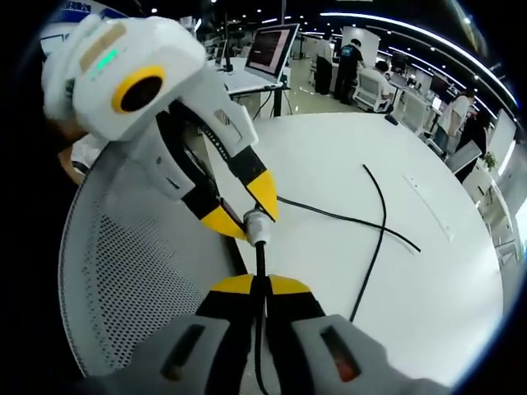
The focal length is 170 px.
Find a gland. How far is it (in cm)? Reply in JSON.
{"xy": [257, 228], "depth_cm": 13.5}
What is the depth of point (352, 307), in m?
0.227
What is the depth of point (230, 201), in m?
0.358
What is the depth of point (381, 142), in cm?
56.8
